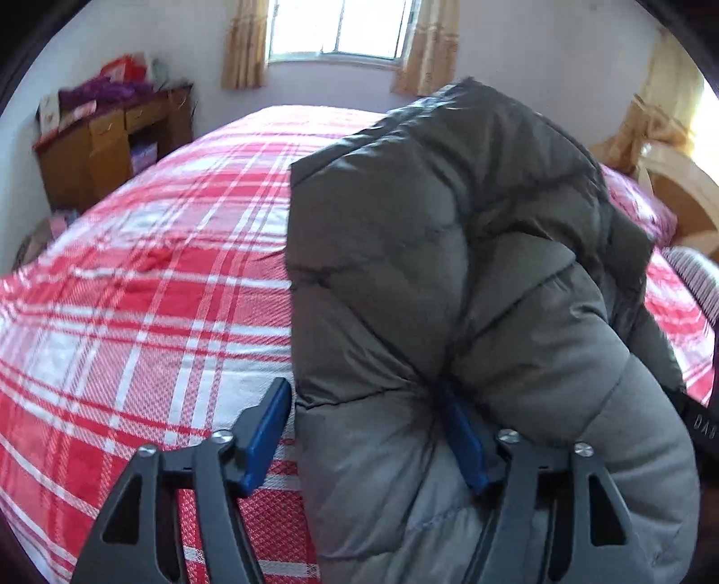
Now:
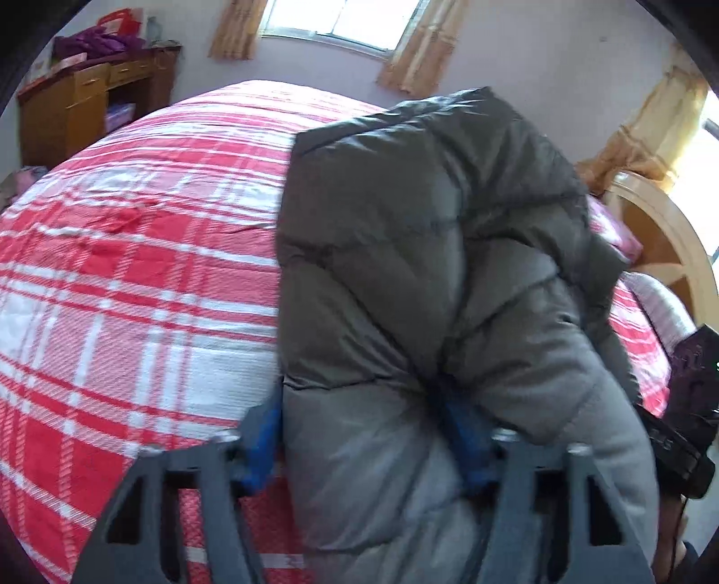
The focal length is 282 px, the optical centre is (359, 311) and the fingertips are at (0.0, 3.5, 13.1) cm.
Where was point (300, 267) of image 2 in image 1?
[305, 290]
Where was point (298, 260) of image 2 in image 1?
[304, 284]
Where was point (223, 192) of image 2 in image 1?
[246, 222]
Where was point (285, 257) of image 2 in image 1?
[295, 281]
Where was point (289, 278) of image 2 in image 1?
[297, 302]
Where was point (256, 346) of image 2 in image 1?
[282, 366]
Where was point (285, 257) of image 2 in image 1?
[295, 282]
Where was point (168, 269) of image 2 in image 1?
[198, 300]
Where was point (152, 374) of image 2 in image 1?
[185, 397]
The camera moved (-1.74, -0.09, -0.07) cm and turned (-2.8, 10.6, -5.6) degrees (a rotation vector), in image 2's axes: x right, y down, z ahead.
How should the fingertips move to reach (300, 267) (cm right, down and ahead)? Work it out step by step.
Same point in image 1: (305, 290)
Lens distortion: small
Without the rotation = (305, 290) rotated by (2.8, -10.6, 5.6) degrees = (251, 266)
Shift in x = 251 - 300 = -49 px
Pixels from centre = 251 - 359 = -108 px
Depth = (focal length * move right - pixels from centre * move ahead) / shift = (282 * (-1.74) - (-108) * (-0.07)) / (-49) = (-490.68 - 7.56) / (-49) = -498.24 / (-49) = 10.2 cm
Right of the camera = (x - centre x) * depth / focal length = (300 - 359) * 10.2 / 282 = -2.1 cm
Down from the camera = (y - centre y) * depth / focal length = (267 - 311) * 10.2 / 282 = -1.6 cm
From the fingertips = (right, down, depth) - fingertips = (-2.1, -1.6, 10.2) - (0.0, 3.5, 13.1) = (-2.1, -5.1, -2.9) cm
Would closing now pinch that exact spot? no
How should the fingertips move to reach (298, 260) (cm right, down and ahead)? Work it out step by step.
Same point in image 1: (304, 284)
Lens distortion: small
Without the rotation = (304, 284) rotated by (2.8, -10.6, 5.6) degrees = (251, 260)
Shift in x = 251 - 298 = -47 px
Pixels from centre = 251 - 359 = -108 px
Depth = (focal length * move right - pixels from centre * move ahead) / shift = (282 * (-1.74) - (-108) * (-0.07)) / (-47) = (-490.68 - 7.56) / (-47) = -498.24 / (-47) = 10.6 cm
Right of the camera = (x - centre x) * depth / focal length = (298 - 359) * 10.6 / 282 = -2.3 cm
Down from the camera = (y - centre y) * depth / focal length = (260 - 311) * 10.6 / 282 = -1.9 cm
From the fingertips = (right, down, depth) - fingertips = (-2.3, -1.9, 10.6) - (0.0, 3.5, 13.1) = (-2.3, -5.4, -2.5) cm
Would closing now pinch that exact spot? no
